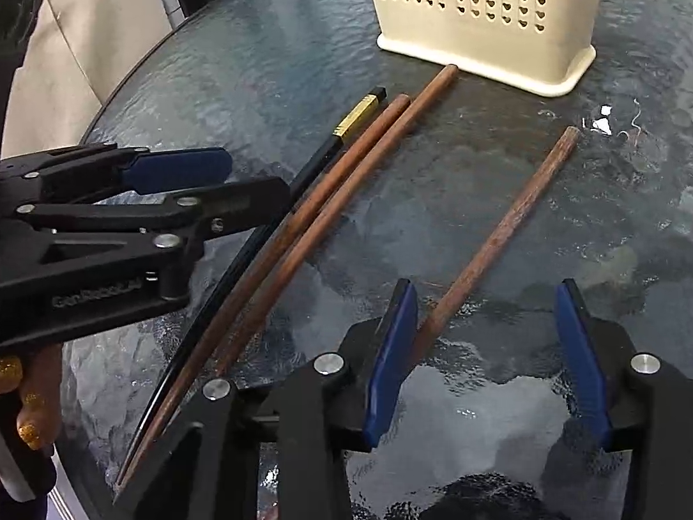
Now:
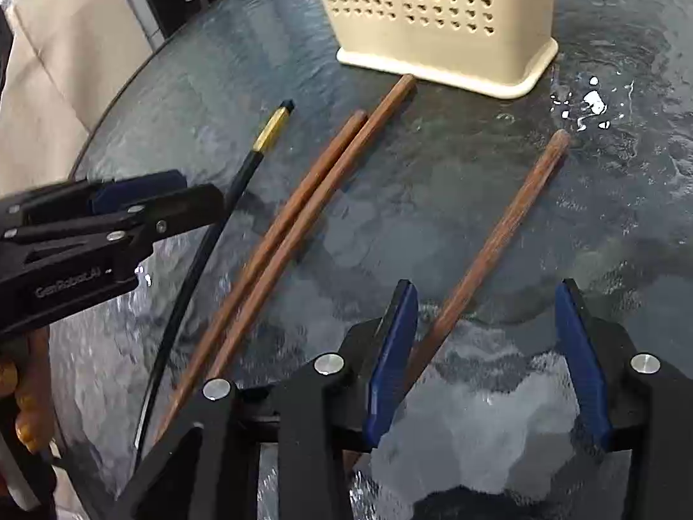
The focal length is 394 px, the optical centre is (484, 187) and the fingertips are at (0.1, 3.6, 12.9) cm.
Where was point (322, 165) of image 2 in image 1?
[362, 145]
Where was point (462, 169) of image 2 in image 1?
[504, 159]
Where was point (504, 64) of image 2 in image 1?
[549, 63]
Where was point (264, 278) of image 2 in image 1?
[288, 261]
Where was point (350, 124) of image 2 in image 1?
[393, 108]
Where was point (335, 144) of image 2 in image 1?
[376, 125]
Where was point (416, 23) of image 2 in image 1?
[466, 15]
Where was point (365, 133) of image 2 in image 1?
[406, 117]
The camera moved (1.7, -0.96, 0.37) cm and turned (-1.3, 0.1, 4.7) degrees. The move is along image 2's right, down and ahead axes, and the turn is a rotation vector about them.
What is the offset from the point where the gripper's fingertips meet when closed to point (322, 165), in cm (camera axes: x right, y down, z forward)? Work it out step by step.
In image 1: (362, 145)
Lens distortion: too large to triangulate
Depth ≈ 17.0 cm
Right of the camera ≈ -7.4 cm
Down from the camera ≈ -1.0 cm
Offset = (right, down, depth) - fingertips = (-7.4, -1.0, 17.0) - (0.1, 3.6, 12.9) = (-7.5, -4.6, 4.1) cm
Between the fingers? no
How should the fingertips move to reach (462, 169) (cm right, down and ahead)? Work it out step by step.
In image 1: (504, 159)
Lens distortion: small
Without the rotation = (504, 159) rotated by (1.3, -0.1, -4.7) degrees = (501, 148)
Shift in x = 501 - 462 = 39 px
Pixels from centre = 501 - 484 = 17 px
Depth = (focal length * move right - pixels from centre * move ahead) / shift = (394 * 1.7 - 17 * 0.37) / 39 = (669.8 - 6.29) / 39 = 663.51 / 39 = 17.0 cm
Right of the camera = (x - centre x) * depth / focal length = (462 - 484) * 17.0 / 394 = -0.9 cm
Down from the camera = (y - centre y) * depth / focal length = (169 - 187) * 17.0 / 394 = -0.8 cm
Offset = (right, down, depth) - fingertips = (-0.9, -0.8, 17.0) - (0.1, 3.6, 12.9) = (-1.0, -4.4, 4.1) cm
Between the fingers? no
